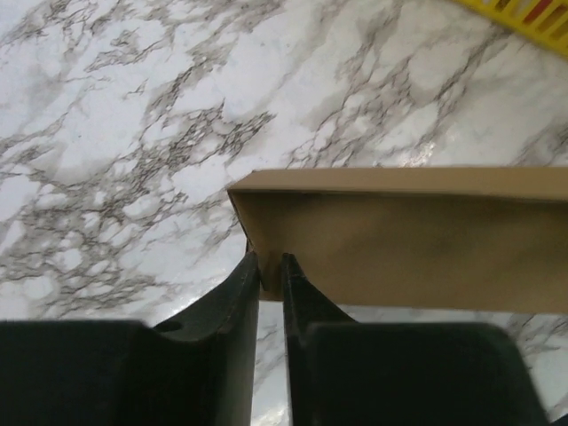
Question: How far back from the lens is the surface at (x=374, y=203) in centimetres? Roughly is fine.
Answer: 17 cm

Question: How far back from the lens is the surface at (x=248, y=373) in centimetres? Roughly is fine.
Answer: 10 cm

Question: How far back from the lens is the surface at (x=151, y=290) in centimetres? Roughly is fine.
Answer: 35 cm

Question: How far back from the lens is the surface at (x=452, y=51) in centimetres? Roughly is fine.
Answer: 35 cm

Question: How far back from the lens is the surface at (x=325, y=257) in centimetres? Roughly is fine.
Answer: 17 cm

